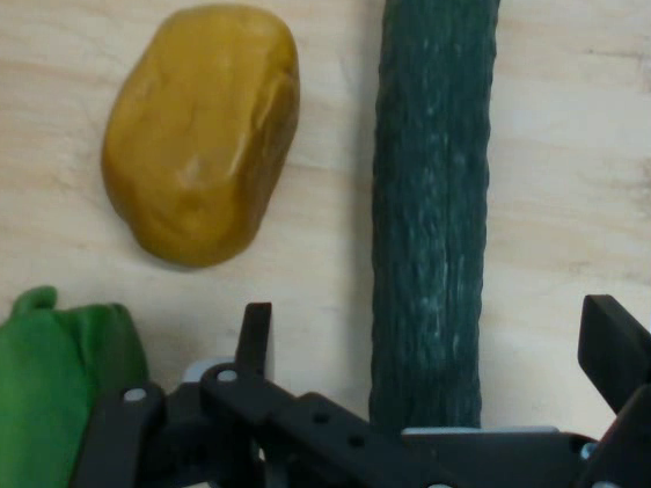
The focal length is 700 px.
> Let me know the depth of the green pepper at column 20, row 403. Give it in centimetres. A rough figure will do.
19
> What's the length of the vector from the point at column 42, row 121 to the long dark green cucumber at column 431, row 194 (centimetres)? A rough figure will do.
16
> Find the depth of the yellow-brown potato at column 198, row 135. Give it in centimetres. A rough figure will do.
22
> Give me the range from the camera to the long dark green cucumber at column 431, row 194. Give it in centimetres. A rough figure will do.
23
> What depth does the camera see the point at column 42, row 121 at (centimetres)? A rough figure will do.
28
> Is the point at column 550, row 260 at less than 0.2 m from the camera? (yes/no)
no
